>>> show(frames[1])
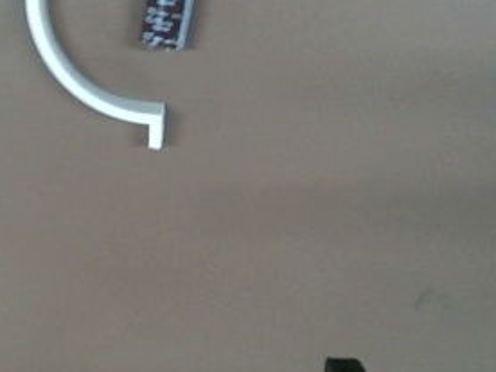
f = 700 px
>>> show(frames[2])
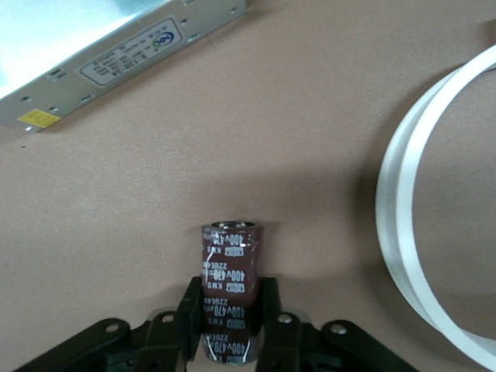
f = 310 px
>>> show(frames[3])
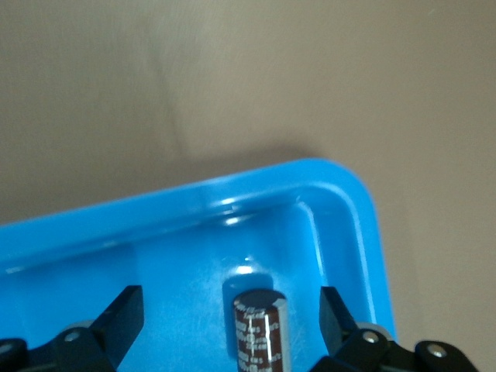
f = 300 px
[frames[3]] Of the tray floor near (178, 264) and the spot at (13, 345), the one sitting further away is the tray floor near (178, 264).
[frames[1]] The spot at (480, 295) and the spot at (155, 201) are 24.7cm apart.
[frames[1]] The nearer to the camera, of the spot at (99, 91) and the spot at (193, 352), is the spot at (99, 91).
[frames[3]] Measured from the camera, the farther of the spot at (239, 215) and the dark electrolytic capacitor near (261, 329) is the spot at (239, 215).
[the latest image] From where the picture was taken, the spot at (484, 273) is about 21.4cm away.
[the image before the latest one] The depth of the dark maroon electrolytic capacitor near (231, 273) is 13.7cm.
